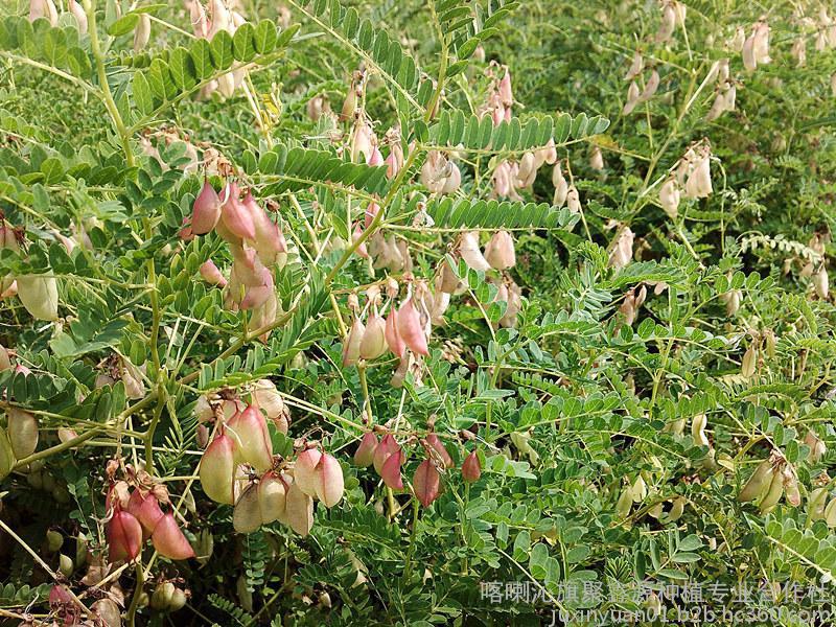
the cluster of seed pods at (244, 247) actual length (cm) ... 6
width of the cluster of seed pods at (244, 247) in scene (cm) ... 3
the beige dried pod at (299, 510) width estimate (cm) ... 1
